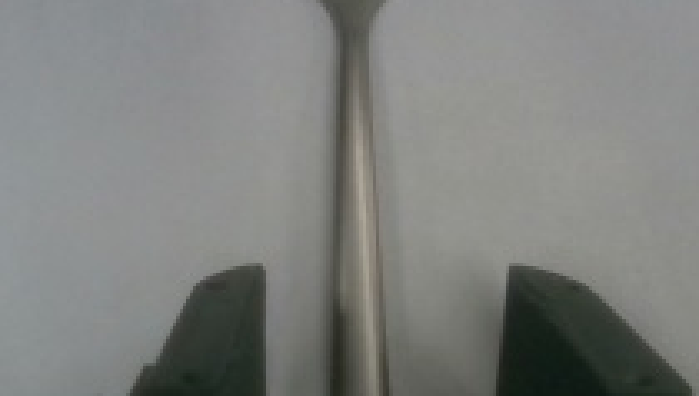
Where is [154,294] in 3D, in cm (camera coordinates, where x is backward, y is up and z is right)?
(-11.8, -1.6, -3.2)

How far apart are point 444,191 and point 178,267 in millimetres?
46

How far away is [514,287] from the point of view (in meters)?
0.088

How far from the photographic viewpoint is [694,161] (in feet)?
0.389

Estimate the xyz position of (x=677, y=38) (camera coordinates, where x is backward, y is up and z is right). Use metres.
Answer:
(-0.125, 0.026, 0.054)

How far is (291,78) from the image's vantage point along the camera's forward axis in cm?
12.7

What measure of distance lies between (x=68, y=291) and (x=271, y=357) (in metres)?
0.037

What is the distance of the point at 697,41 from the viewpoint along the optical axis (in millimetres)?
124

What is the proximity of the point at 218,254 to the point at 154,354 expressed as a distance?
19mm

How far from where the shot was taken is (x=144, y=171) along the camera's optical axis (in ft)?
0.408

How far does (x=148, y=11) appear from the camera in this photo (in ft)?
0.435

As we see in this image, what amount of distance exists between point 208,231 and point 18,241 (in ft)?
0.110

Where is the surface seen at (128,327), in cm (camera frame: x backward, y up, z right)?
(-11.7, -2.2, -3.7)

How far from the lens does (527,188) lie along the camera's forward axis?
11.9cm

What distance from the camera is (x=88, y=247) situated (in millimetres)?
121

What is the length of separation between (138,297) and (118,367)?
1.2 centimetres

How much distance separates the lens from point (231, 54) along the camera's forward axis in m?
0.129

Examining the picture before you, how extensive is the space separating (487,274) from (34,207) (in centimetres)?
7.8
